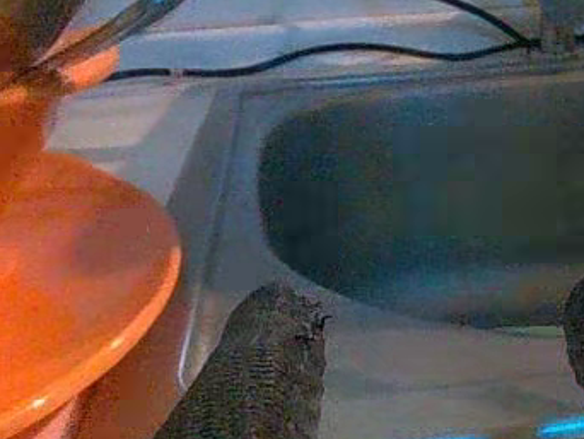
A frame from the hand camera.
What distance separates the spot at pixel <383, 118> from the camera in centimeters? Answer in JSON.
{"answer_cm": 48}

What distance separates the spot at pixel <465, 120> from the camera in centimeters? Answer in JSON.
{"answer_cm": 49}

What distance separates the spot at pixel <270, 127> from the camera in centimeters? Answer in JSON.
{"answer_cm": 42}

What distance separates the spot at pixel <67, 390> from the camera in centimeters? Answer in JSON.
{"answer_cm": 14}

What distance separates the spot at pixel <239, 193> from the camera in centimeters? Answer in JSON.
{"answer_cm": 30}

